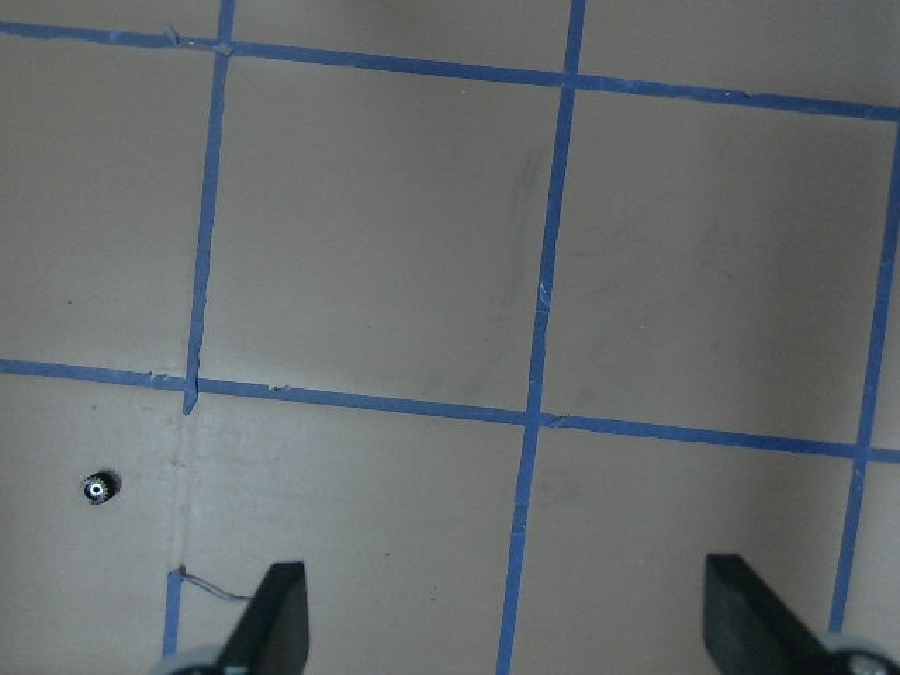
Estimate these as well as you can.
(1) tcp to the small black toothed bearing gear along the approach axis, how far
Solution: approximately 302 mm
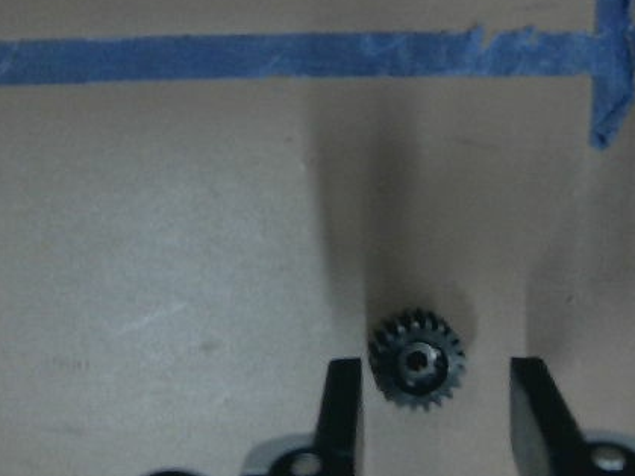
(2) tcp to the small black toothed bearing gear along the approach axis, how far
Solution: approximately 9 mm
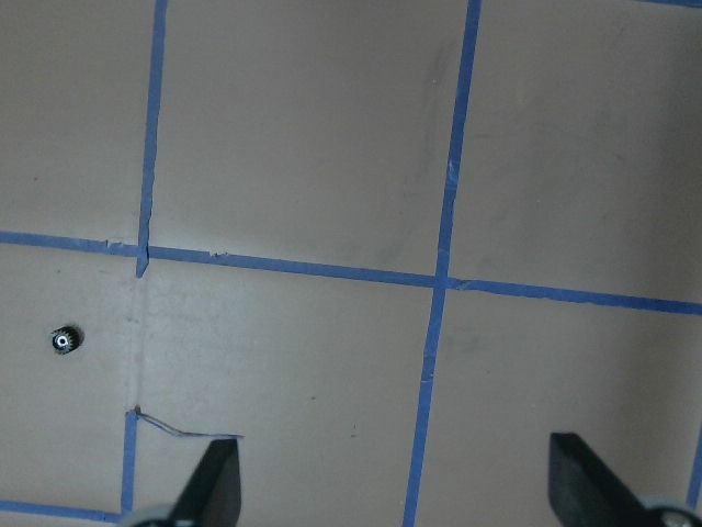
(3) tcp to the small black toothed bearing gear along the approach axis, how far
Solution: approximately 260 mm
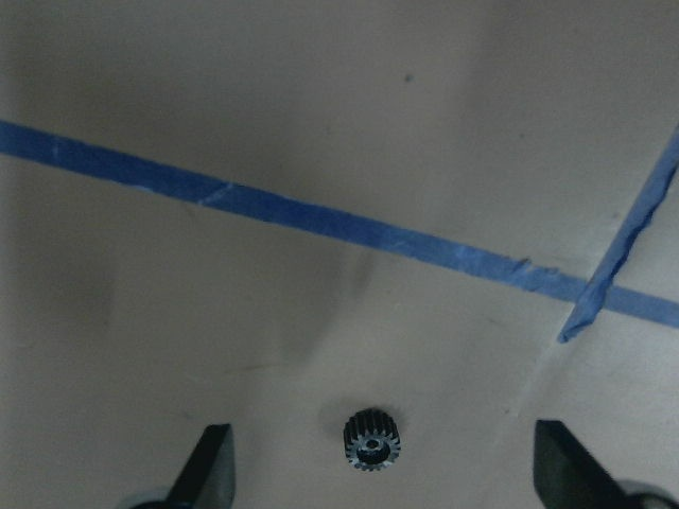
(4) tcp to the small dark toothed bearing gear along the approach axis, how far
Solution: approximately 25 mm
